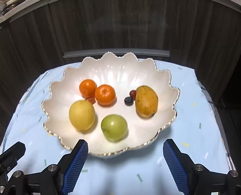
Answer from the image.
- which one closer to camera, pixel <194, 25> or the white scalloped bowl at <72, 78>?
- The white scalloped bowl at <72, 78>
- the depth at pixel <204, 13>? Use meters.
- 0.407 m
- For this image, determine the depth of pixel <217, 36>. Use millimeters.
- 463 mm
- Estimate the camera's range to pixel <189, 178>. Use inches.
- 2.4 in
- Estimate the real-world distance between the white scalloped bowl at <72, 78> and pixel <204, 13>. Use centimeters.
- 59.0 cm
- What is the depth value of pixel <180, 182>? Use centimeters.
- 6.8 cm
